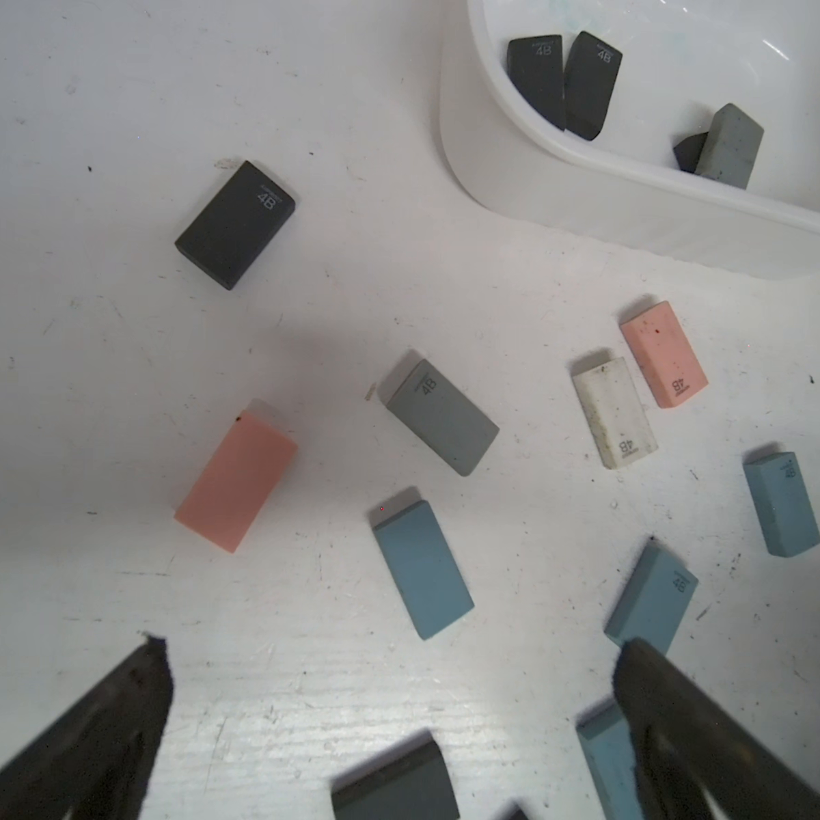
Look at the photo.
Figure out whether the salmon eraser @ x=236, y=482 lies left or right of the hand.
Hmm, left.
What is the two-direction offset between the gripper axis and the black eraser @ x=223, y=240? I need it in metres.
Move 0.064 metres left and 0.059 metres up.
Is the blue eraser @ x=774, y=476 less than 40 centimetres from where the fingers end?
Yes.
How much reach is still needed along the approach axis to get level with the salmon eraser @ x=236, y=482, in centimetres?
Approximately 7.8 centimetres.
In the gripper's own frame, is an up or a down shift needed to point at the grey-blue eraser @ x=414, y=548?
It's down.
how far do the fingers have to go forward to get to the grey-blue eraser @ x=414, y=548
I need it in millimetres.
77 millimetres more.
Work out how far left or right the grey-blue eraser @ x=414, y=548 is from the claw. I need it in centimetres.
About 1.1 centimetres right.
